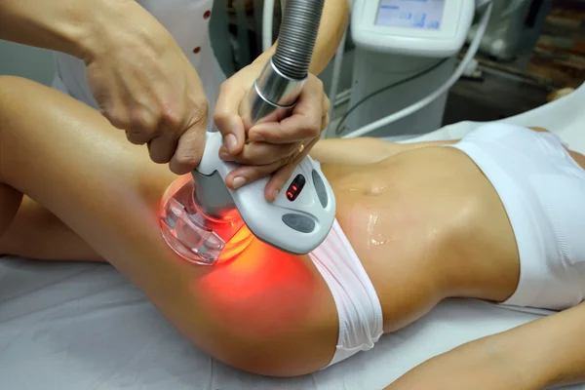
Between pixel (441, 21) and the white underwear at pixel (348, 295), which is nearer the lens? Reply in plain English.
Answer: Of the white underwear at pixel (348, 295) and pixel (441, 21), the camera is closer to the white underwear at pixel (348, 295).
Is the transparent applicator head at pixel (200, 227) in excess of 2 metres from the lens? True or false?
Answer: False
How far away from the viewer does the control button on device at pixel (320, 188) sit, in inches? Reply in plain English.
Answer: The control button on device at pixel (320, 188) lies at roughly 29.4 inches from the camera.
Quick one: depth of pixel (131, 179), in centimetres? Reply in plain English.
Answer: From the lens, pixel (131, 179) is about 82.3 centimetres away.
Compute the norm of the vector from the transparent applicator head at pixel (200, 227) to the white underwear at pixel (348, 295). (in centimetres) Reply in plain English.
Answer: The real-world distance between the transparent applicator head at pixel (200, 227) and the white underwear at pixel (348, 295) is approximately 21.1 centimetres.
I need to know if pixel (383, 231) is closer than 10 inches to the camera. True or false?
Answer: False
